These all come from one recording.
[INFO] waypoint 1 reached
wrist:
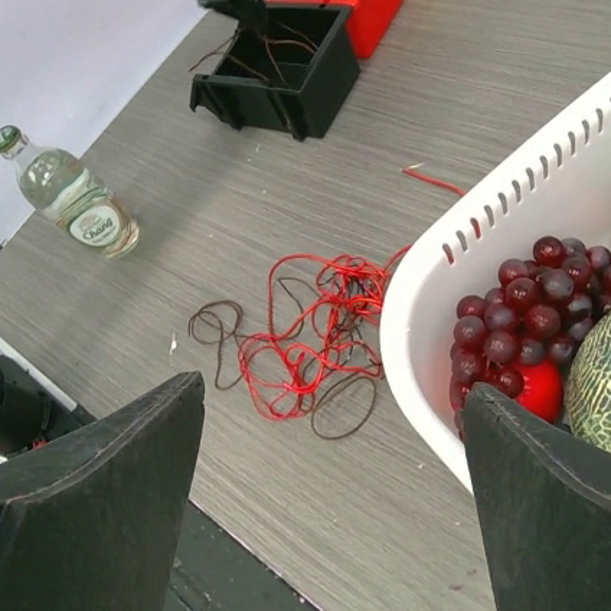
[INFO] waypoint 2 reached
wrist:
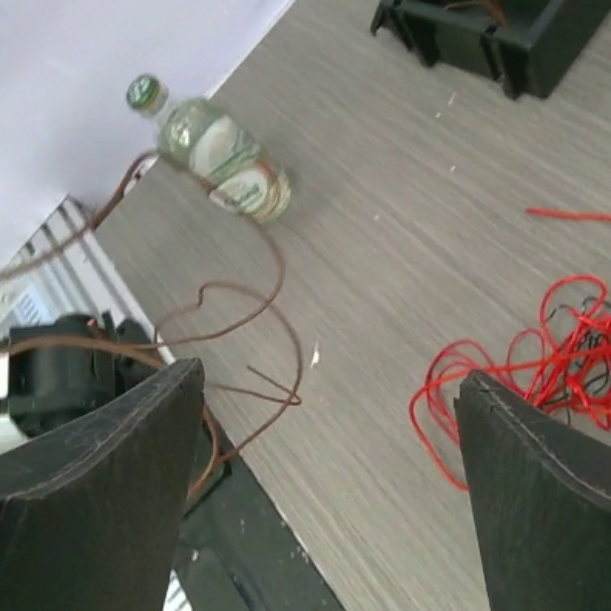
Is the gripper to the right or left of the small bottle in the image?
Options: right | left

right

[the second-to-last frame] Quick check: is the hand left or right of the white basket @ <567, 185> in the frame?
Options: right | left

left

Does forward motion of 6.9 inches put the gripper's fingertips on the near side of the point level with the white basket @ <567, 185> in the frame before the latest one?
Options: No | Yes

Yes

